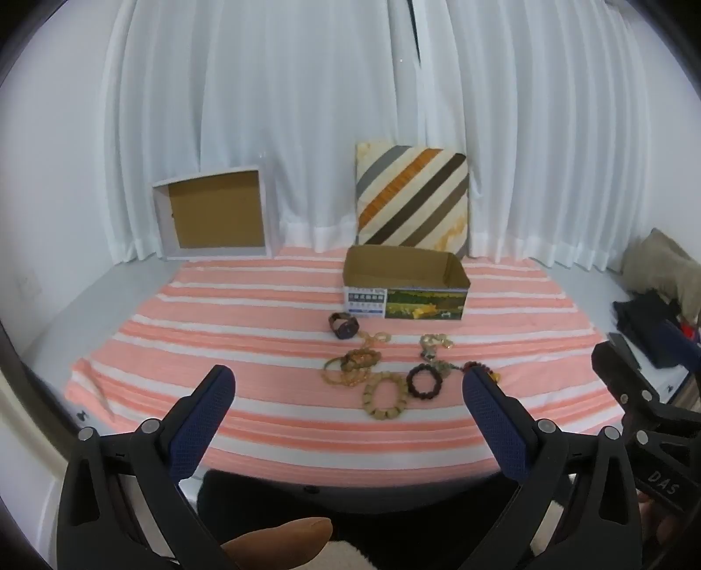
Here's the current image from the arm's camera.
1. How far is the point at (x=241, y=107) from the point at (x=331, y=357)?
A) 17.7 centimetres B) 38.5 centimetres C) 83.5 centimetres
C) 83.5 centimetres
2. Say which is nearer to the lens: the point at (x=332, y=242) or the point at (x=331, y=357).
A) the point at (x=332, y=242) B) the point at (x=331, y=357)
B) the point at (x=331, y=357)
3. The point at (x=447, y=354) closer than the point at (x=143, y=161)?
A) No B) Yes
B) Yes
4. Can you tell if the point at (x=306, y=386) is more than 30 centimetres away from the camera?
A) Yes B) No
A) Yes
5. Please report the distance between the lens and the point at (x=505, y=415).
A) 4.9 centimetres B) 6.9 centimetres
B) 6.9 centimetres
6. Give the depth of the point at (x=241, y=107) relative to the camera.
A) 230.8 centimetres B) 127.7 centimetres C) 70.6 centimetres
C) 70.6 centimetres
